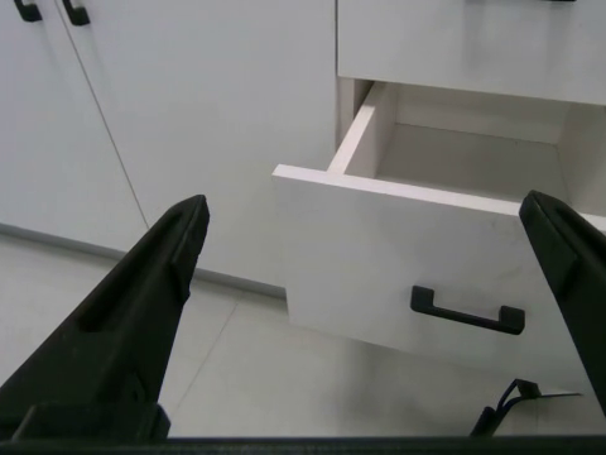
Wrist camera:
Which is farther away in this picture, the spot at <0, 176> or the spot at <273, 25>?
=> spot at <0, 176>
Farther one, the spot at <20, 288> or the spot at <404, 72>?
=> spot at <20, 288>
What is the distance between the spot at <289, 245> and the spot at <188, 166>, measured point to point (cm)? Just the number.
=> 32.3
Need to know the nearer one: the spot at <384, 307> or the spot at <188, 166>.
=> spot at <384, 307>
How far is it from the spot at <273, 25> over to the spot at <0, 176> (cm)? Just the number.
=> 67.4
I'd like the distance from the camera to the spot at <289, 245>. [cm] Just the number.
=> 41.8
